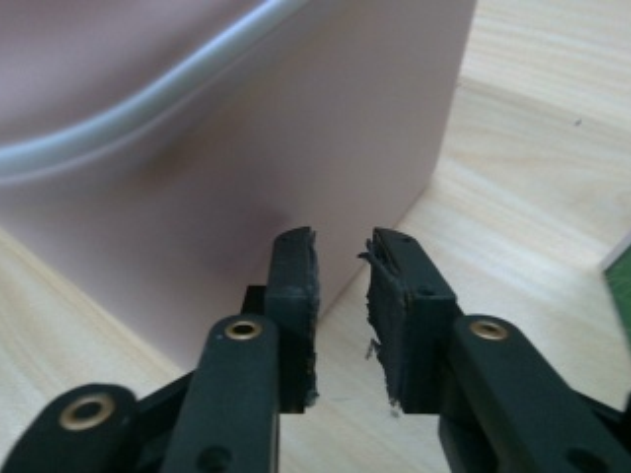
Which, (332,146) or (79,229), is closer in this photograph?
(79,229)

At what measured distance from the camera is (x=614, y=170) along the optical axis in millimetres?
204

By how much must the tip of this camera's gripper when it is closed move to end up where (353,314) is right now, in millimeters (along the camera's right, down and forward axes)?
(9, 25, 61)

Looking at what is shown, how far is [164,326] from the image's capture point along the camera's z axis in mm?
94

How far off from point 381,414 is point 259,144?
117mm

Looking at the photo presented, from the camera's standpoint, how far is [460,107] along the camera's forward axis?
236 mm

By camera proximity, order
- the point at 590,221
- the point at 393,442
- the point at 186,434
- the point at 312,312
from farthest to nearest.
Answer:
the point at 590,221, the point at 393,442, the point at 312,312, the point at 186,434

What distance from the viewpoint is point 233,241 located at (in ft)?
0.262

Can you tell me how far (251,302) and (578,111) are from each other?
0.734ft

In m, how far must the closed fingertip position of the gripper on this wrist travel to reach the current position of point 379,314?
0.024

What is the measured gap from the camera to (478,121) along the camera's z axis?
0.753ft

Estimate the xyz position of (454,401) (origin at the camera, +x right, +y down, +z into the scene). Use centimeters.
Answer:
(2.3, 2.7, 7.1)

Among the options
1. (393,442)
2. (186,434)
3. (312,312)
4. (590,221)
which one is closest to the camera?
(186,434)

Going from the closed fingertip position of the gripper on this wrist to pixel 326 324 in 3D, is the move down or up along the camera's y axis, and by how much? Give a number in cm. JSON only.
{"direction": "down", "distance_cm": 2.9}

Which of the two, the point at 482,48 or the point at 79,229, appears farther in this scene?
the point at 482,48

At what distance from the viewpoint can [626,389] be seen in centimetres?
15.1

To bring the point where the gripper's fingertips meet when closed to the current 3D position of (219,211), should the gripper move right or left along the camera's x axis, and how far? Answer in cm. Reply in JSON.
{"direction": "left", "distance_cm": 2.2}

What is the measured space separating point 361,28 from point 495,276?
13.1 centimetres

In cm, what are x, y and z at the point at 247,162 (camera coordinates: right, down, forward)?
(-1.1, -1.2, 7.1)

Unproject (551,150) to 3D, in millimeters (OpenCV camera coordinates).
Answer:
(117, -43, 214)

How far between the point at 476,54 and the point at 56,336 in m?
0.271

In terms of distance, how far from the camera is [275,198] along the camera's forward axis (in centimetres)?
8.3

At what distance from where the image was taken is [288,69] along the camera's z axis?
0.222 ft

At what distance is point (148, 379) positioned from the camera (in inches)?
6.46

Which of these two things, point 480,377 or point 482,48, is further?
point 482,48

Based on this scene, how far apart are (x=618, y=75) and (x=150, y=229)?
27.5 centimetres

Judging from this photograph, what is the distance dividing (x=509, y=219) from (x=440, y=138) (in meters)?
0.048
